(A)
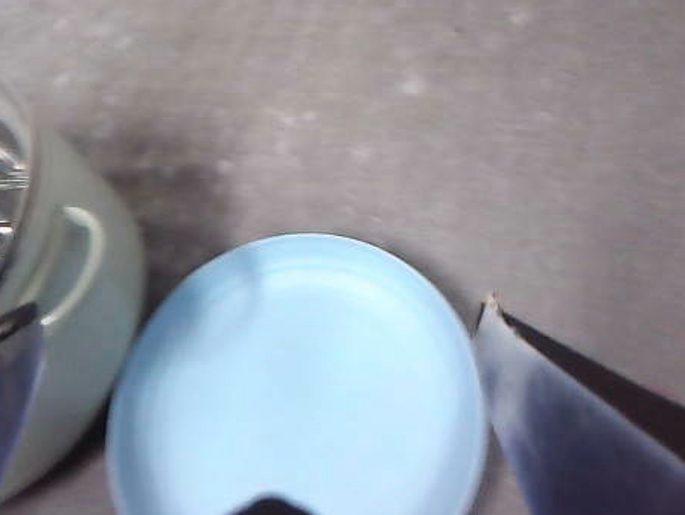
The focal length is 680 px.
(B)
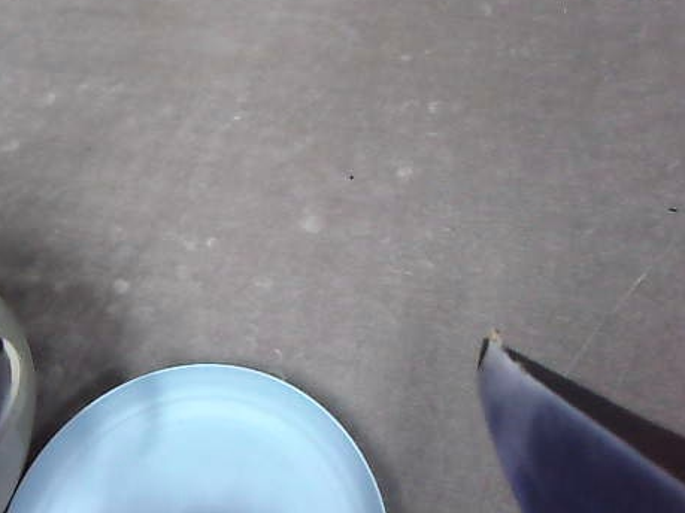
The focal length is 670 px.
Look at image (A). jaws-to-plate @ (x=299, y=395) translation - Right 2.2 centimetres, then down 17.1 centimetres, then forward 19.7 centimetres
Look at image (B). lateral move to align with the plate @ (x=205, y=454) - Left 2.3 centimetres
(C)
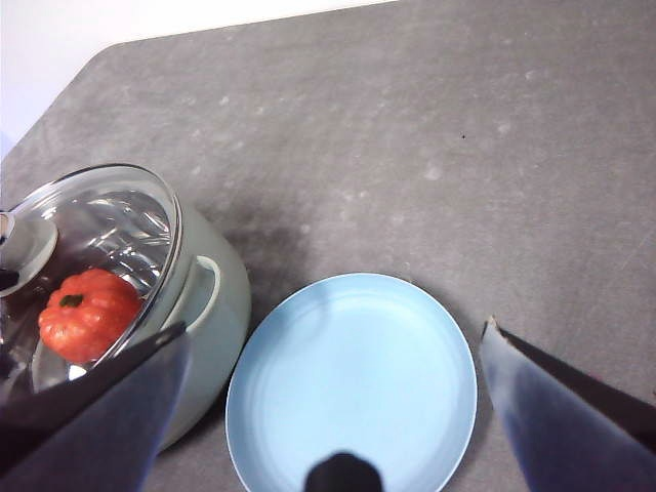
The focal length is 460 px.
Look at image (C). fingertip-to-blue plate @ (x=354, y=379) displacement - Right 1.5 centimetres, then down 17.0 centimetres, then forward 20.0 centimetres
